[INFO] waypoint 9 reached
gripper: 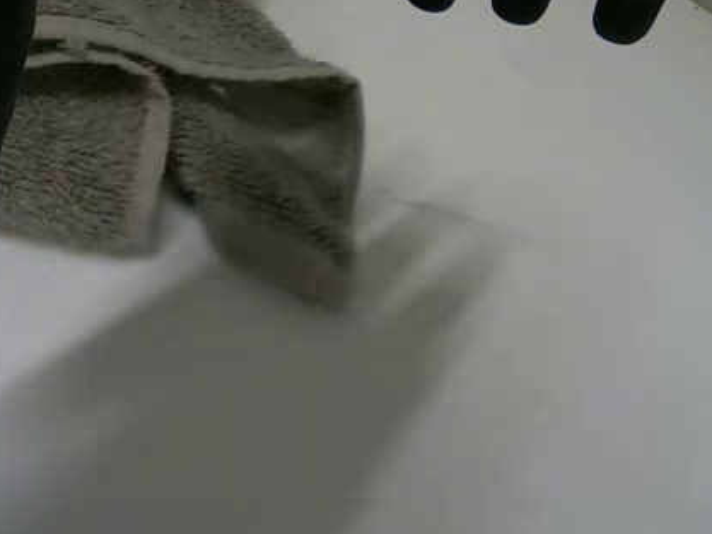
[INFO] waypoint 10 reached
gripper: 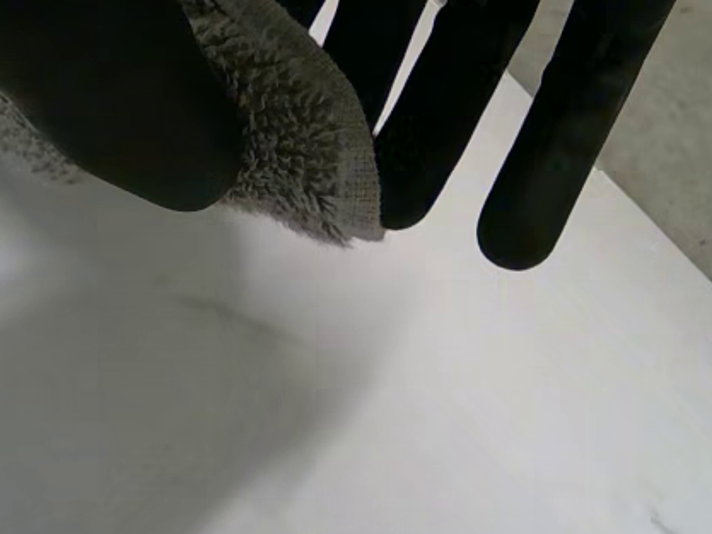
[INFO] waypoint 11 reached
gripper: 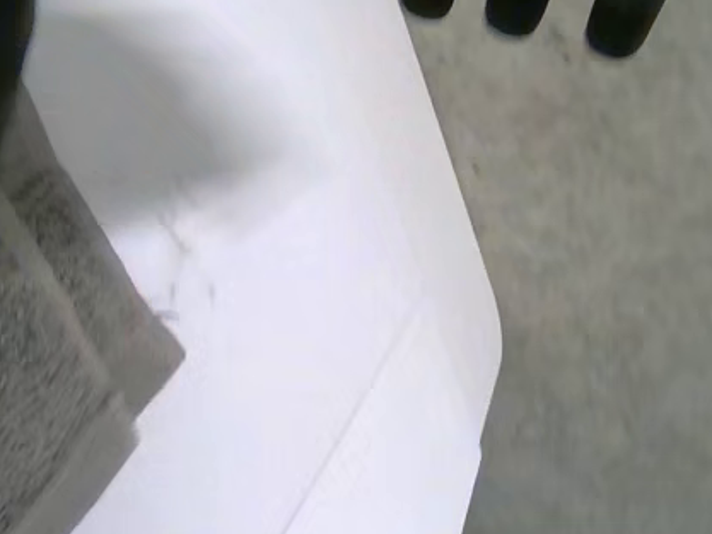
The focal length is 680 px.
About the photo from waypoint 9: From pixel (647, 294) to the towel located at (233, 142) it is 18.9 centimeters.
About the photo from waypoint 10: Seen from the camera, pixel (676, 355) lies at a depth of 44.4 centimeters.
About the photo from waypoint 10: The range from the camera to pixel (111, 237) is 20.3 centimeters.
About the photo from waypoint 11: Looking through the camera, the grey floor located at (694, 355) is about 58.1 centimeters away.
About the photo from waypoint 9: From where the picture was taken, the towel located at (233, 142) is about 22.9 centimeters away.
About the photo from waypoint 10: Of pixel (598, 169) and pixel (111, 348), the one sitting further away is pixel (598, 169).
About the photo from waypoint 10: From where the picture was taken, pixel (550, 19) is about 61.8 centimeters away.
